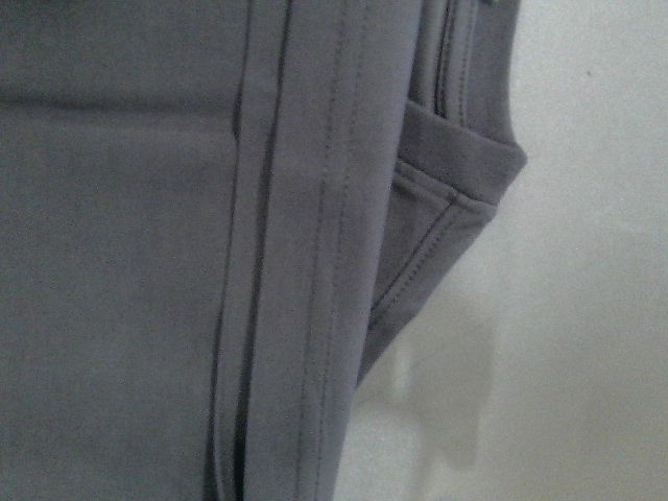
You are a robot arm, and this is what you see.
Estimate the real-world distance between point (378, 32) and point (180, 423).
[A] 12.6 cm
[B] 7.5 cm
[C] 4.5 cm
A
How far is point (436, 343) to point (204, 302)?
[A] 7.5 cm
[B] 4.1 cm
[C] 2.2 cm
A
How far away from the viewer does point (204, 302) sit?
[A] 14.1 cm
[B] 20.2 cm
A
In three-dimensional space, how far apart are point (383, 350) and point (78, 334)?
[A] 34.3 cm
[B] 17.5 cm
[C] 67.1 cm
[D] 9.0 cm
D
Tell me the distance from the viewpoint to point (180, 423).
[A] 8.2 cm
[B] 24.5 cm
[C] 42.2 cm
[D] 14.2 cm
D
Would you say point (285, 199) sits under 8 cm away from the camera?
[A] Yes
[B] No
B
